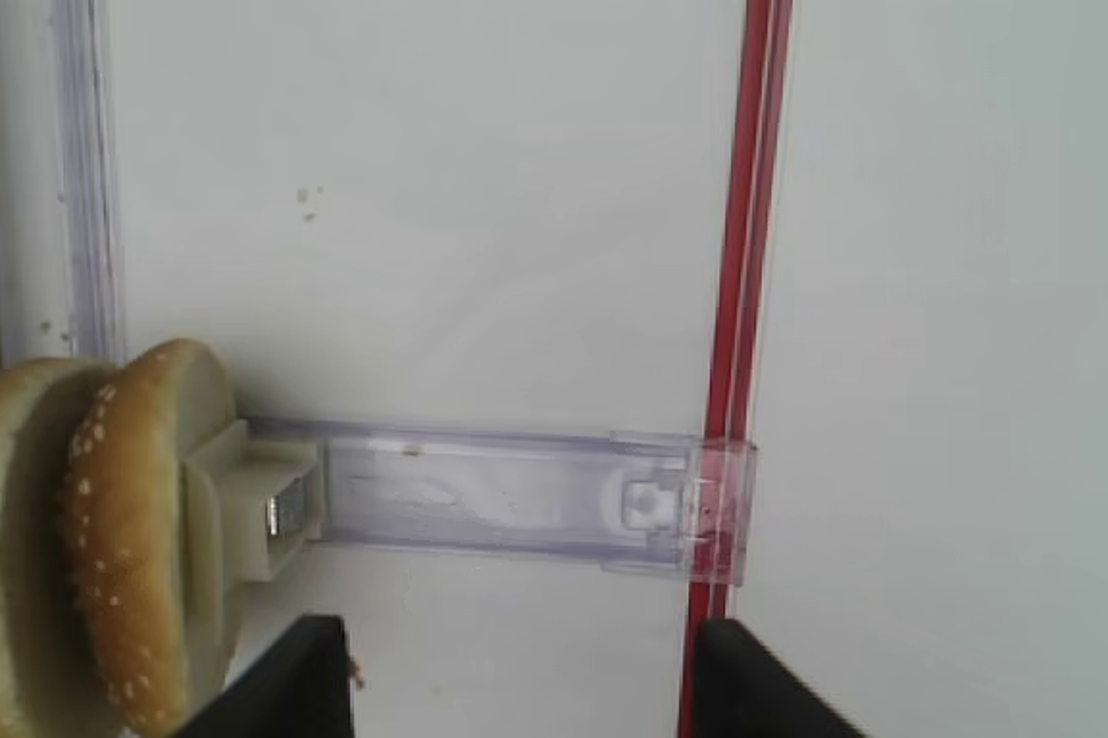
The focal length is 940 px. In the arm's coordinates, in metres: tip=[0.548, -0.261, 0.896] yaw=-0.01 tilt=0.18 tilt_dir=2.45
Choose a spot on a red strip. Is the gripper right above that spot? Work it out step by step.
Red strip: at (745, 191)
Going straight down, the gripper lands at: (588, 430)
Offset right in the image ≈ 0.036 m
Offset up in the image ≈ 0.060 m
Image right, in the arm's axes = (cos(yaw), sin(yaw)) = (cos(-0.01), sin(-0.01)) = (1.000, -0.010)
Image up, in the arm's axes = (-sin(yaw), cos(yaw)) = (0.010, 1.000)
Move = offset right * image right + offset up * image up = 0.036 * (1.000, -0.010) + 0.060 * (0.010, 1.000) = (0.037, 0.060) m
Goal = tip + move = (0.548, -0.261) + (0.037, 0.060) = (0.585, -0.201) m
Length of the move = sqrt(0.037^2 + 0.060^2) = 0.070 m
Lined up (within 0.02 m)? 0.070 >= 0.02, so no
